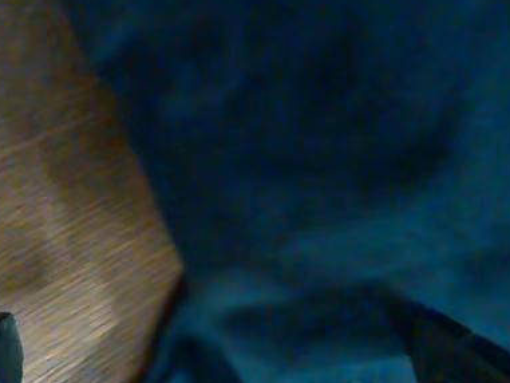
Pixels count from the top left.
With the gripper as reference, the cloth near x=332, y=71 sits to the right.
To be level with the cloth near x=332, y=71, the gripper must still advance 5.3cm.
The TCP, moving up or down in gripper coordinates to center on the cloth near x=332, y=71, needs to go 4.6cm up.
